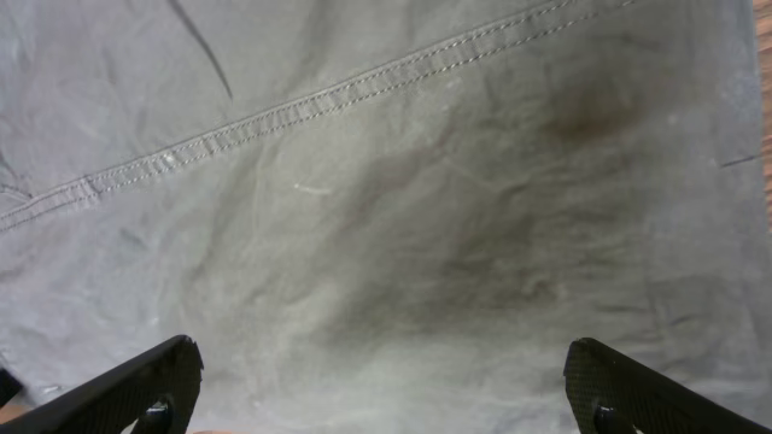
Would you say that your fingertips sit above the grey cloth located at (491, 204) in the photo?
No
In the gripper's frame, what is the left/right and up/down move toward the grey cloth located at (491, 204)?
Right by 47mm and up by 5mm
